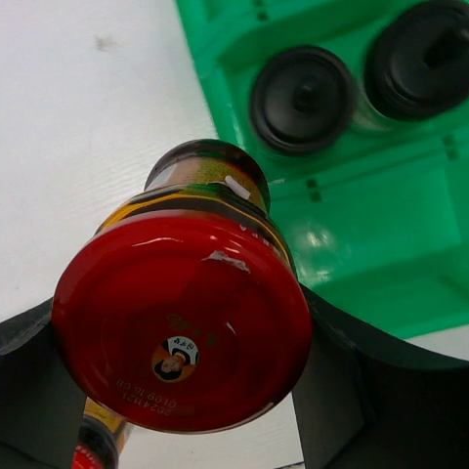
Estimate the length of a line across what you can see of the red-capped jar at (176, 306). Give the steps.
Actual span ~ 6.9 cm
Endpoints: (140, 194), (217, 429)
Span in pixels = sqrt((217 - 140)**2 + (429 - 194)**2) = 247 px
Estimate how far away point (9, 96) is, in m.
0.354
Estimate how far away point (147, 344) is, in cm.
9.5
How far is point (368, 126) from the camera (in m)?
0.250
